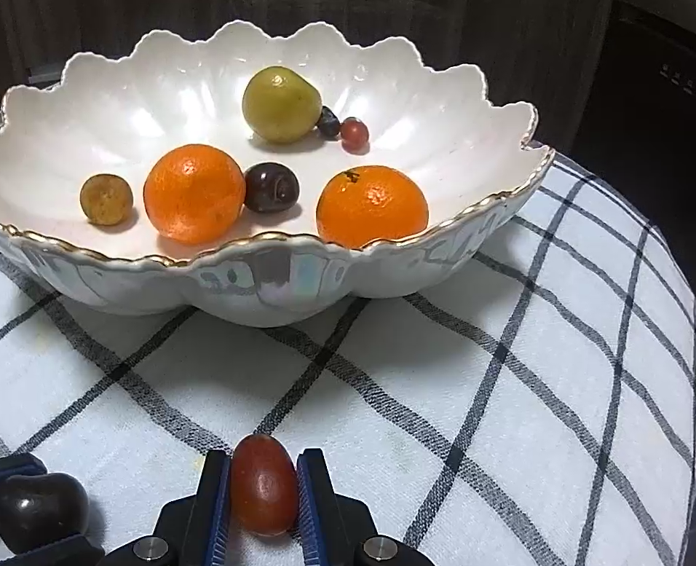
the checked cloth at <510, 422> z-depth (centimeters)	14.9
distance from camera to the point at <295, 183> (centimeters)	20.7
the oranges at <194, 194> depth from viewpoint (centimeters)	16.6
